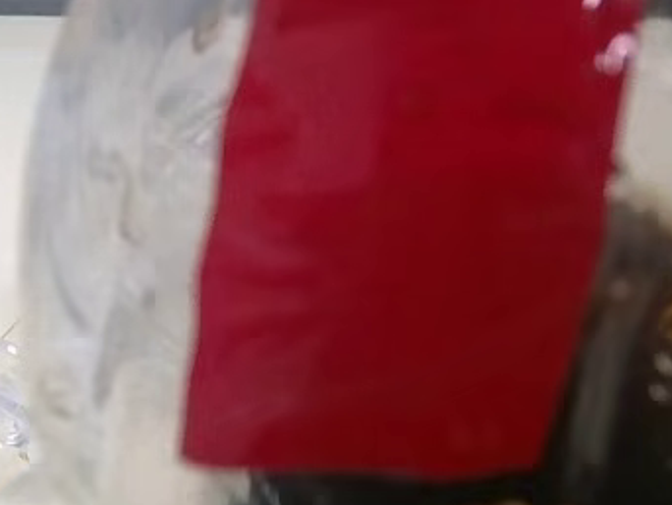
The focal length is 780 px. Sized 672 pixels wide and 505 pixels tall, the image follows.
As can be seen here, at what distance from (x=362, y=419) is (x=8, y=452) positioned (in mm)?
180

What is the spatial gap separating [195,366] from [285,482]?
0.094 ft

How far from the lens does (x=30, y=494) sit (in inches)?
9.36

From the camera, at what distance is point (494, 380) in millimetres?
113

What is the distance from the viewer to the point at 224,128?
0.482 ft

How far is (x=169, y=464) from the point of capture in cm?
12.1

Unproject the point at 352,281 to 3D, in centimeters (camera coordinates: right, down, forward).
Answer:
(0.3, 0.5, 12.0)

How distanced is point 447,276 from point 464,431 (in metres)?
0.026

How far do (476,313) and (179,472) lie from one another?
51 mm

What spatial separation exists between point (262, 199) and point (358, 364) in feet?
0.111

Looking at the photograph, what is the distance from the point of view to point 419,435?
11.1 centimetres

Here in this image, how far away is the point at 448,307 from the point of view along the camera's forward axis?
0.389ft

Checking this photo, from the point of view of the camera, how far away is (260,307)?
12.3 centimetres

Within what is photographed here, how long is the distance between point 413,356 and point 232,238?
37mm

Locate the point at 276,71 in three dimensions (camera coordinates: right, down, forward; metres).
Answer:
(-0.011, -0.034, 0.150)

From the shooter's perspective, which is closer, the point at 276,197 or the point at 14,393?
the point at 276,197

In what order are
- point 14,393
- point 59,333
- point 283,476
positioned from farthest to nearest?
point 14,393
point 59,333
point 283,476

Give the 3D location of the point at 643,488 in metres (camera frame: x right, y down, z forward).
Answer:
(0.043, 0.033, 0.103)

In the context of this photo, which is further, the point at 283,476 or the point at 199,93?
the point at 199,93

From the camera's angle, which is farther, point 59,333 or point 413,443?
point 59,333

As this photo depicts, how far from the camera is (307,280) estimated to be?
121 mm

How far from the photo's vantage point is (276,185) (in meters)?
0.132

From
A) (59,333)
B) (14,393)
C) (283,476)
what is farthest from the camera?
(14,393)
